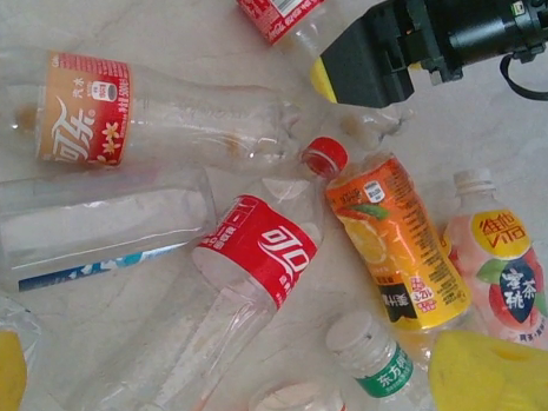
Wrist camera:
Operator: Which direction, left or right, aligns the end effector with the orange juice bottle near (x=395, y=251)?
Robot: From what I can see, right.
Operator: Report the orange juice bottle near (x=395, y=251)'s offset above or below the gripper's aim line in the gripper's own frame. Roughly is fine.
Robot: Move 12 cm down.
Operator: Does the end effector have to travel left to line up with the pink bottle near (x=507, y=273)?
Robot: Nope.
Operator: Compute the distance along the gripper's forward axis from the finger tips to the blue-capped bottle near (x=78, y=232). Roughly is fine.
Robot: Around 13 cm forward.
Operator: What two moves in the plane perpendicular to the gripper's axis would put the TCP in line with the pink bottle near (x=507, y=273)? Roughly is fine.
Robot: To center the pink bottle near (x=507, y=273) on the tool axis, the gripper moves 22 cm right and 15 cm down.
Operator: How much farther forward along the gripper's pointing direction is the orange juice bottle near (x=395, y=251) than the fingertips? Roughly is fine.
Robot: 20 cm more.
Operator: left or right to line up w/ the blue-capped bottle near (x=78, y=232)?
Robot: Left, no doubt.
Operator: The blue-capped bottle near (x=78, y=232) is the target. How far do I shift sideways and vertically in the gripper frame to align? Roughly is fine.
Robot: Move the gripper 7 cm left and 5 cm down.
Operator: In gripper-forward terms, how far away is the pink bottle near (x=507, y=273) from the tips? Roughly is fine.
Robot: About 22 cm.
